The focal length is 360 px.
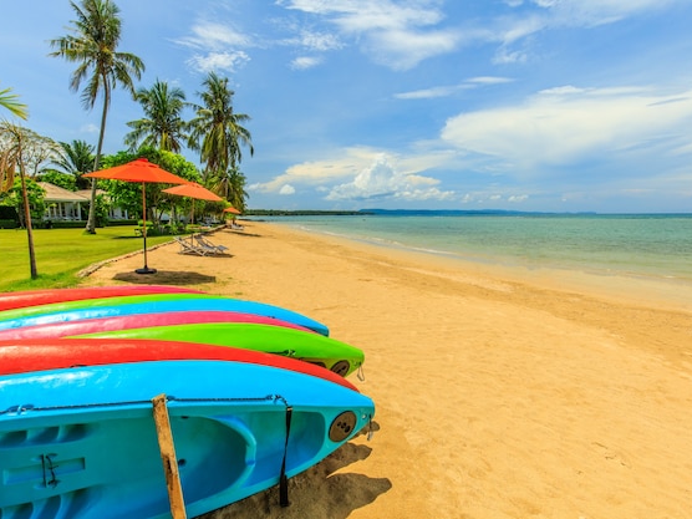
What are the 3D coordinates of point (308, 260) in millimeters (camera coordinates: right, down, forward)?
(-1592, 56, 15094)

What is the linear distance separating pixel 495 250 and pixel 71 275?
22.5 m

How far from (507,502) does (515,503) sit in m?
0.06

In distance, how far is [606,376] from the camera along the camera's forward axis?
16.5ft

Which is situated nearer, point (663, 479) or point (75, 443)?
point (75, 443)

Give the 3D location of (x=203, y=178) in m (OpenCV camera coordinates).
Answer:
(-11.77, -6.66, 29.71)

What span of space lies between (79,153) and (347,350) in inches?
2235

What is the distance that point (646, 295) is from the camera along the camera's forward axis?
36.7 feet

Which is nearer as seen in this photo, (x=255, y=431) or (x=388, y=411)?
(x=255, y=431)

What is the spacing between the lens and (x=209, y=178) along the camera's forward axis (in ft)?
110

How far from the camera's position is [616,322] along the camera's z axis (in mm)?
7914

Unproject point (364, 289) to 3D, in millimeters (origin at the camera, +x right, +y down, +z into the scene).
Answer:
(471, 796, 9668)

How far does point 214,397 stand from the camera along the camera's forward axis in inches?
80.4

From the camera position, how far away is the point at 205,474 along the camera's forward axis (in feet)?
7.33

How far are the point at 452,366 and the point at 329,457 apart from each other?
2.53 m

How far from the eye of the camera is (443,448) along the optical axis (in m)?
3.28

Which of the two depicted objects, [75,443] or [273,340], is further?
[273,340]

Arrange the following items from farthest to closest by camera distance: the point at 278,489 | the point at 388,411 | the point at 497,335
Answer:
the point at 497,335 > the point at 388,411 > the point at 278,489

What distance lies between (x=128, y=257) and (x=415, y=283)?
366 inches

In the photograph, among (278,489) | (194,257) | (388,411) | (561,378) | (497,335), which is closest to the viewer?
(278,489)

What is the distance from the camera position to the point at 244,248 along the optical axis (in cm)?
1867

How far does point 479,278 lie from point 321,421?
1186 cm

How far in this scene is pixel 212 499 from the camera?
2.18 m
